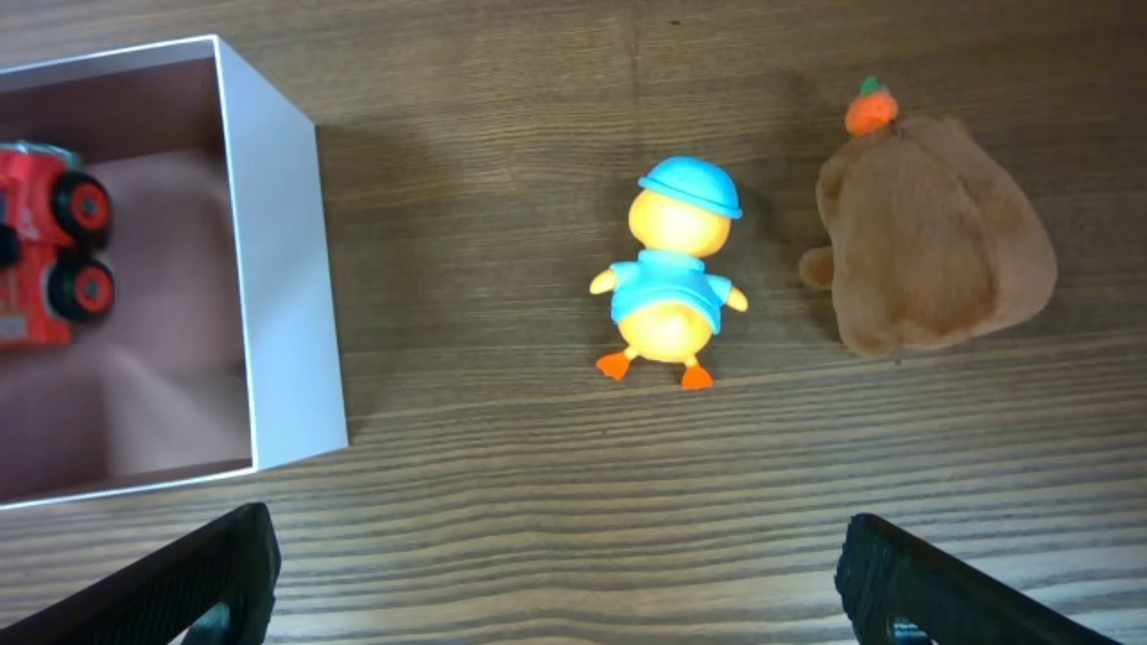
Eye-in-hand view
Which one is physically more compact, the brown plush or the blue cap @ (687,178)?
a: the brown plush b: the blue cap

b

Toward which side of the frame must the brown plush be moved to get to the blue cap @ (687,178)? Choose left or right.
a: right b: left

b

